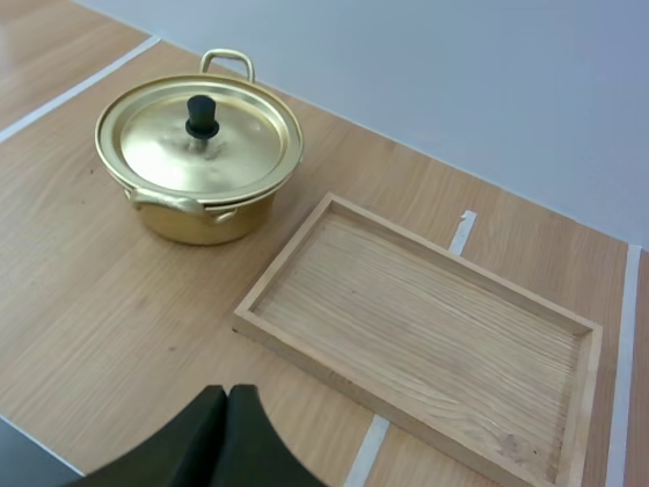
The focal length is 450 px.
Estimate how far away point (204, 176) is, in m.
0.35
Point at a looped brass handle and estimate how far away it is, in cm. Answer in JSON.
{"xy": [220, 52], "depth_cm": 42.4}
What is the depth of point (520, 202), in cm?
48.9
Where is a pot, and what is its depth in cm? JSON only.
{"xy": [202, 147], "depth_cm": 36.5}
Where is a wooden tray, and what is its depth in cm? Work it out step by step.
Pixel: (457, 354)
Opposite edges: (283, 250), (588, 428)
Apparent span = √((588 - 283)² + (428 - 250)²) = 353 px
Real span ≈ 26.3 cm
Distance = focal length × real span / apparent span = 450 × 26.3 / 353 = 33.5 cm
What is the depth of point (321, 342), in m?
0.35
